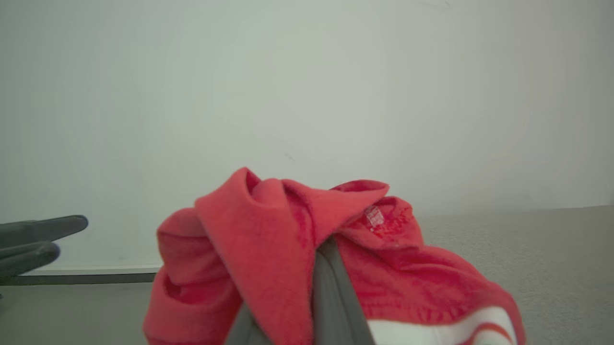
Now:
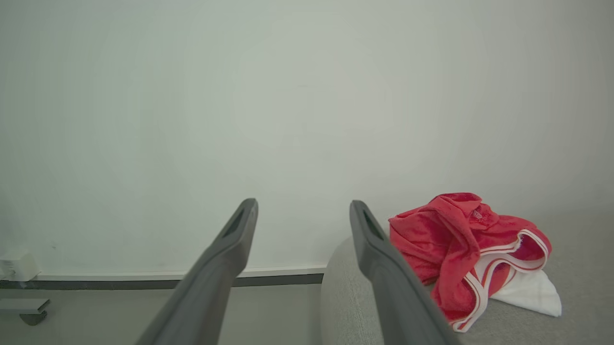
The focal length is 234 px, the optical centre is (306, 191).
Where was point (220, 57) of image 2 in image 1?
[186, 61]
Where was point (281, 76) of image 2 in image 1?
[244, 82]
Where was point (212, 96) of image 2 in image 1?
[177, 97]
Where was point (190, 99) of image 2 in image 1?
[155, 98]
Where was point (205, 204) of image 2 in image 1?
[167, 200]
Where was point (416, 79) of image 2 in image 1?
[365, 93]
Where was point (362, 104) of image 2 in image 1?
[319, 112]
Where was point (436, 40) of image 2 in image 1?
[382, 60]
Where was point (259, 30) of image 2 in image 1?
[224, 39]
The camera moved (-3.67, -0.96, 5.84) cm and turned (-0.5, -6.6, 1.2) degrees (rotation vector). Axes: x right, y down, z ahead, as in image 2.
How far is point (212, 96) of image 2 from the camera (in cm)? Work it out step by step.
In image 1: (177, 97)
Lens distortion: small
Without the rotation = (177, 97) rotated by (0.5, 6.6, -1.2) degrees = (208, 102)
Disparity in y = 102 - 96 = 6 px, too small to triangulate
Estimated depth: about 57.1 cm
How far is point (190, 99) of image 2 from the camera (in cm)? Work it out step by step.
In image 1: (155, 98)
Lens distortion: small
Without the rotation = (155, 98) rotated by (0.5, 6.6, -1.2) degrees = (189, 104)
Disparity in y = 104 - 99 = 5 px, too small to triangulate
Estimated depth: about 57.3 cm
